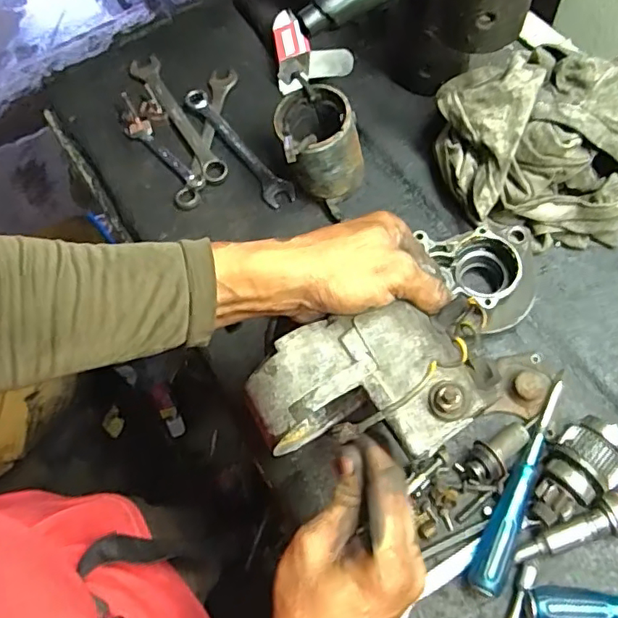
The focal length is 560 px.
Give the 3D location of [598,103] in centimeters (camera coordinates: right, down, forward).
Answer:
(24.9, -17.6, 44.7)

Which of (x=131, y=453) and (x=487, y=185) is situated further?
(x=131, y=453)

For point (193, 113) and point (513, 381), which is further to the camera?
point (193, 113)

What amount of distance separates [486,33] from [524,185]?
14.1 cm

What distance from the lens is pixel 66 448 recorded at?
1.451m

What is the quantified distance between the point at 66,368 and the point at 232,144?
0.406 m

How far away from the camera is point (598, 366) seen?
0.510 m

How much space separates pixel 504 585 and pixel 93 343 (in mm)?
365

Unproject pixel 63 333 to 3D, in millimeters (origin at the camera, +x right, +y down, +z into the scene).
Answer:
(-131, 12, 315)

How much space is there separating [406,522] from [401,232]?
0.178m

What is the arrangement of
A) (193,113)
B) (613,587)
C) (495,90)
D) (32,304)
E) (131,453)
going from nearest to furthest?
(32,304) → (613,587) → (495,90) → (193,113) → (131,453)

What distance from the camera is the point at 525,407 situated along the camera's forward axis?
1.647 feet

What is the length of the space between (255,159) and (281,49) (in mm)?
159

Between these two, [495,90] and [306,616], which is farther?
[495,90]

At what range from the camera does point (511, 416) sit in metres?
0.507

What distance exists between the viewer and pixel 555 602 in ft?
1.392

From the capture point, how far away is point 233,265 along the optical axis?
331 millimetres

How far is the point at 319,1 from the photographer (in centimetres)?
39.9

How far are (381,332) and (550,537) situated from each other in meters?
0.249

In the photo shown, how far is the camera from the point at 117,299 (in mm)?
318

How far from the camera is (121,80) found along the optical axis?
2.454ft

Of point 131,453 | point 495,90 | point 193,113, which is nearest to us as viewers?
point 495,90

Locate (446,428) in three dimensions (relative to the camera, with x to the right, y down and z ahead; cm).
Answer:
(8.1, 6.9, 32.8)
